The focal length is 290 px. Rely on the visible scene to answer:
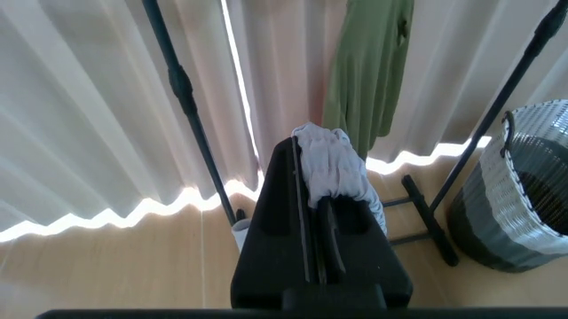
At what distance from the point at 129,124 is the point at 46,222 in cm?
65.6

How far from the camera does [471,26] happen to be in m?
0.739

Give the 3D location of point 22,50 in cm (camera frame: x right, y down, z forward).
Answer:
(-53.3, -22.2, 59.4)

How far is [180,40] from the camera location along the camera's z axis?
63.2 centimetres

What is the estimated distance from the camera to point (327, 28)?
676 mm

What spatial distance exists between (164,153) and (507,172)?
3.185 feet

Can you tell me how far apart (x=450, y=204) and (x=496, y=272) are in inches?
10.78

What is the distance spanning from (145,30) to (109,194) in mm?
653

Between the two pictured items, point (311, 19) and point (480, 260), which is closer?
point (311, 19)

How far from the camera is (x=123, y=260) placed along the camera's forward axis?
42.02 inches

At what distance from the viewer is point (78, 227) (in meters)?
1.158

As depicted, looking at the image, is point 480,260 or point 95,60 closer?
point 95,60

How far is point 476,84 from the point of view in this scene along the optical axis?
2.965 feet

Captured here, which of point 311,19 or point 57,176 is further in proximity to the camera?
point 57,176

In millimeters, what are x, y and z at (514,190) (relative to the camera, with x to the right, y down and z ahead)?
(596, 84, 731)

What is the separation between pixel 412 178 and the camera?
1.191 meters

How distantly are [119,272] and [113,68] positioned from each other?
2.486 ft

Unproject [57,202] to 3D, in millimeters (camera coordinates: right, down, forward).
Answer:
(-780, 155, 1000)

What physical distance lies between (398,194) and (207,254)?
77.8 centimetres

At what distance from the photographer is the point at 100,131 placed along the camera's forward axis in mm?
785

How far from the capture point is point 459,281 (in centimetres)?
97.0
